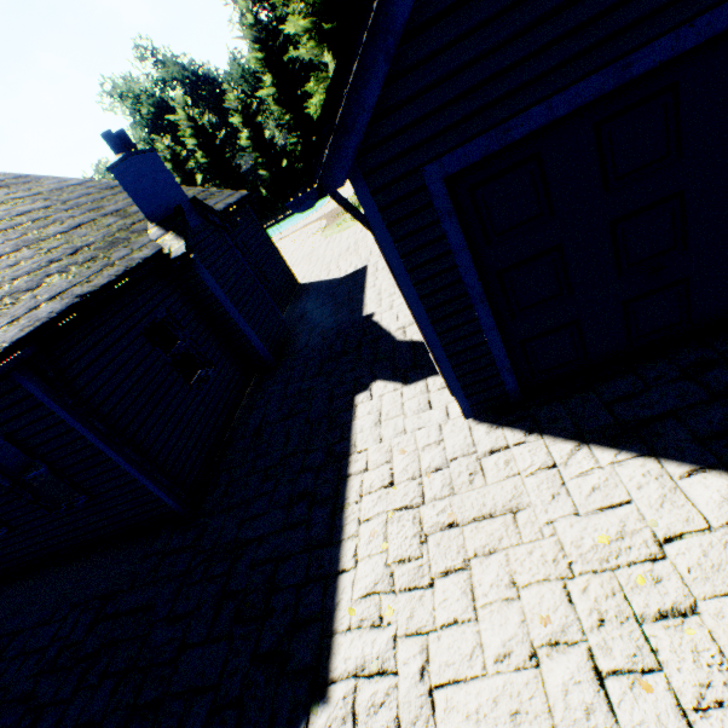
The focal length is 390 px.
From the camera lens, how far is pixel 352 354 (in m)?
8.14

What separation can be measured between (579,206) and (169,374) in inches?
272

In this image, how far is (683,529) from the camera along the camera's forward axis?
9.87ft

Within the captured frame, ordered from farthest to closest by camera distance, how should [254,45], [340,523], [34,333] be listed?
[254,45]
[34,333]
[340,523]

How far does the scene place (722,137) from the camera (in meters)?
3.34

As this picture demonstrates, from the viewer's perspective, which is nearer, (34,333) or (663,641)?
(663,641)

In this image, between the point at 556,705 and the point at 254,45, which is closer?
the point at 556,705

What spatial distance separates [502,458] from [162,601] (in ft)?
15.8

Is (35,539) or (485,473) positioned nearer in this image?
(485,473)

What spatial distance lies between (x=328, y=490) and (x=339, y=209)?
22796 mm

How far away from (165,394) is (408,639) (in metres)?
5.67

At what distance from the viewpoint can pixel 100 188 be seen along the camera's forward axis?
1043cm

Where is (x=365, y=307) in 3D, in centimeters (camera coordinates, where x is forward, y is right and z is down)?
(983, 5, -141)

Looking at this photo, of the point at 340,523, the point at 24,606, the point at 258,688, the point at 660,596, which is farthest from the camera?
the point at 24,606

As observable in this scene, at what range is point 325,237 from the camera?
1968 centimetres

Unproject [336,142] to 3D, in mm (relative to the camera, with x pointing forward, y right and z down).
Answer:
(2983, -204, -1686)

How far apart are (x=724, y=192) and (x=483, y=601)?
4.33 metres

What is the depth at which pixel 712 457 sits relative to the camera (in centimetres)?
331

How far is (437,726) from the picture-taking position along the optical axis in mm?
2791

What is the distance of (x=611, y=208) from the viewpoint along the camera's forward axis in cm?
369

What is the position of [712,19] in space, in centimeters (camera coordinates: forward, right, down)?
(290, 261, -257)

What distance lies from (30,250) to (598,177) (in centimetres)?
854

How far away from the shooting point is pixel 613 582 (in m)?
2.96
